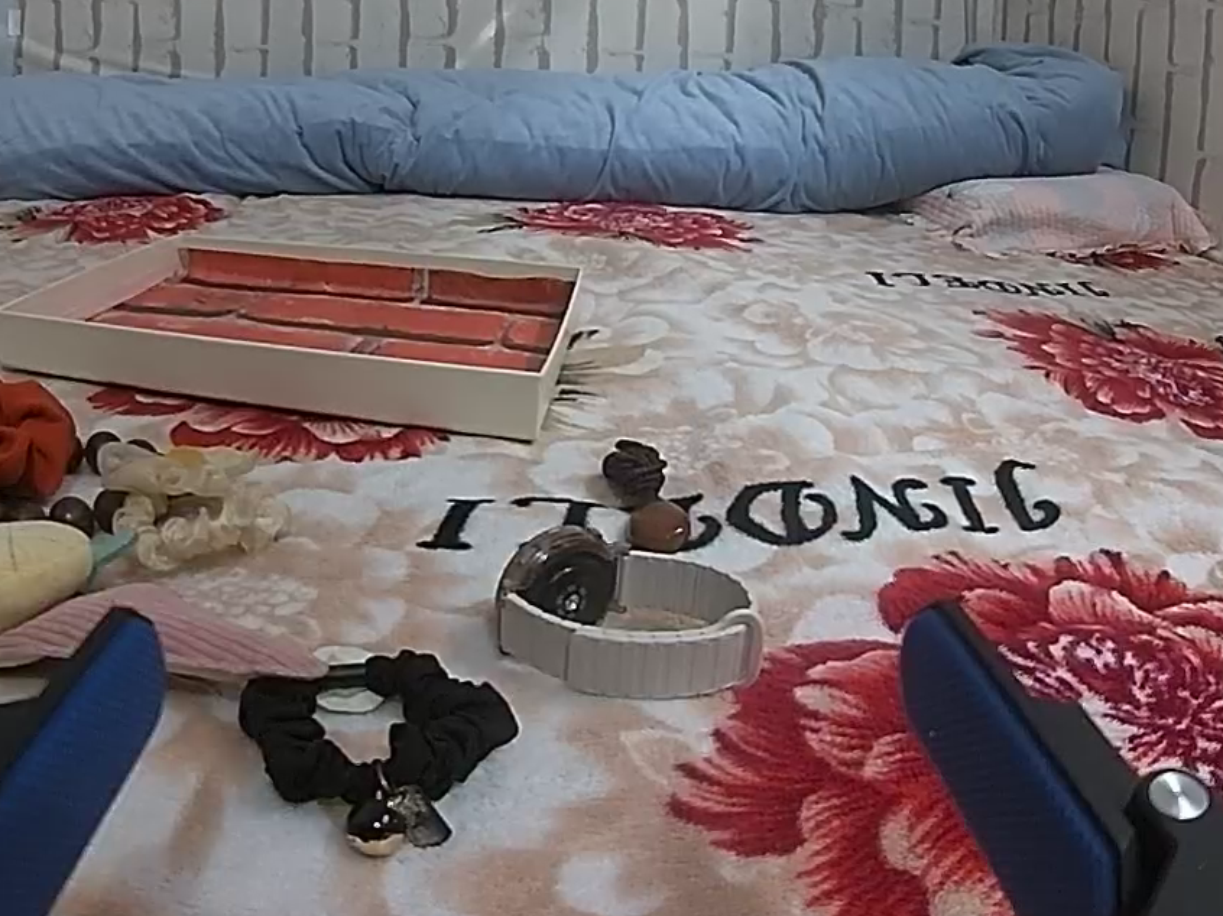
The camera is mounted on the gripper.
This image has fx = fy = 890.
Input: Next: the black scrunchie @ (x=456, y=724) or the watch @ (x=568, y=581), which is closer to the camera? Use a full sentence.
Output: Depth-wise, of the black scrunchie @ (x=456, y=724) and the watch @ (x=568, y=581), the nearer is the black scrunchie.
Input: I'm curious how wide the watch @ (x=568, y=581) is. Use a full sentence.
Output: Measured across, the watch @ (x=568, y=581) comes to 3.2 inches.
